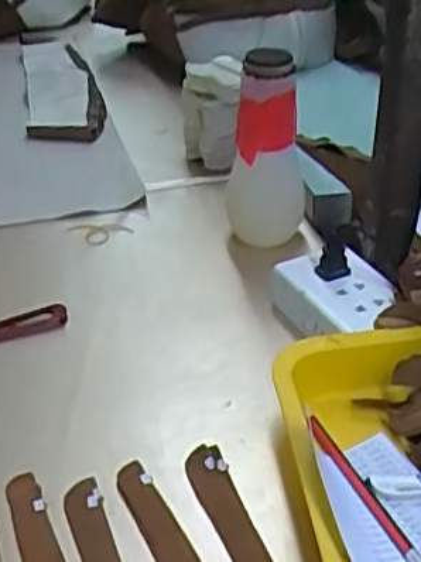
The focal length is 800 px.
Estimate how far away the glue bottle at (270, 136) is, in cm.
69.8
